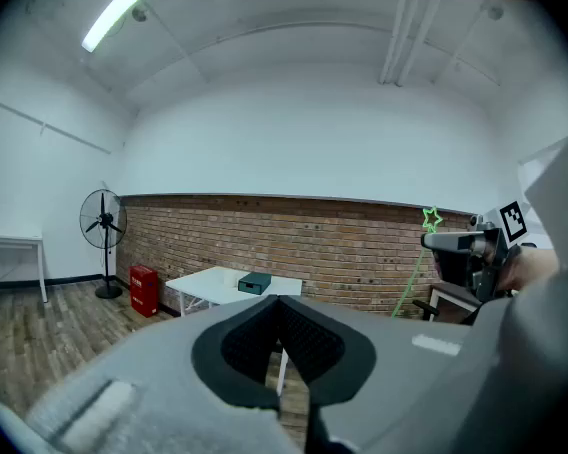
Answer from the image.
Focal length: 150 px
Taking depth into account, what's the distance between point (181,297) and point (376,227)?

157.2 cm

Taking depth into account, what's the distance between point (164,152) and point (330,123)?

186.5 cm

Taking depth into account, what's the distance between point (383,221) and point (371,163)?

48.4 cm

